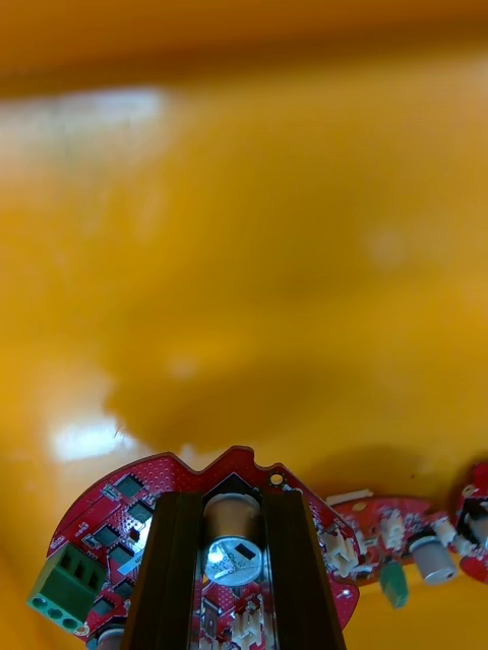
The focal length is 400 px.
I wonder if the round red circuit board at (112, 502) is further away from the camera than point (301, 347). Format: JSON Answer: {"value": false}
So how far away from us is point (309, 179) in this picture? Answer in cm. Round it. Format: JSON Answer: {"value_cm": 12}
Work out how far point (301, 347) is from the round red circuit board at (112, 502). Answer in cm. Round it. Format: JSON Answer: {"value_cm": 8}
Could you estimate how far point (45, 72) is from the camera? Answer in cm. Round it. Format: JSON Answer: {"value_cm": 10}
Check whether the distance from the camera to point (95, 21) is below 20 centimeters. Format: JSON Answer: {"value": true}
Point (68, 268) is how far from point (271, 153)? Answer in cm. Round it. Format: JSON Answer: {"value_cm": 7}
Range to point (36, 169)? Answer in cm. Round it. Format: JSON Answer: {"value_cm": 11}
